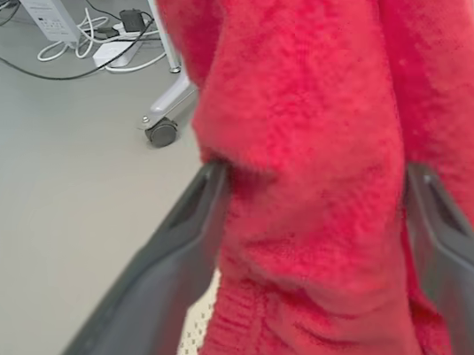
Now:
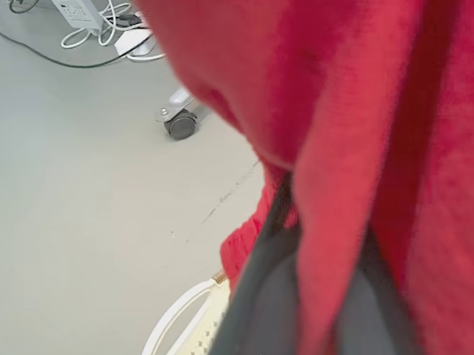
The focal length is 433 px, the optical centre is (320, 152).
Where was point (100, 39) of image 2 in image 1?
[78, 51]
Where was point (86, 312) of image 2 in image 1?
[71, 315]
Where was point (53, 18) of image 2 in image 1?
[29, 31]
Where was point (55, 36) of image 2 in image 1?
[31, 49]
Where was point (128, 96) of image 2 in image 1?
[108, 107]
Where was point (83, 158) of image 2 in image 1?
[64, 166]
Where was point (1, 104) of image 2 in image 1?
out of view
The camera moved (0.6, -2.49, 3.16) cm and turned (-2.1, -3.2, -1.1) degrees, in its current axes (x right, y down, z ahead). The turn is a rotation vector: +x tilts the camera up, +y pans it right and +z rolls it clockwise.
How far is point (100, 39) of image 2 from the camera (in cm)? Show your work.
Same point in image 1: (78, 51)
Lens distortion: small
Corrected for the turn = (78, 51) rotated by (2.1, 3.2, 1.1) degrees = (109, 33)
Disparity in x = 109 - 100 = 9 px, too small to triangulate
Depth by eye: about 125.5 cm
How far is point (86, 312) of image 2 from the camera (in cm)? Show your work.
Same point in image 1: (71, 315)
Lens distortion: small
Corrected for the turn = (71, 315) rotated by (2.1, 3.2, 1.1) degrees = (102, 288)
Disparity in y = 288 - 312 = -24 px
Pixels from centre = 288 - 152 = 136 px
Depth = (focal length * move down - pixels from centre * move ahead) / disparity = (433 * (-2.49) - 136 * 3.16) / (-24) = (-1078.17 - 429.76) / (-24) = -1507.93 / (-24) = 62.8 cm
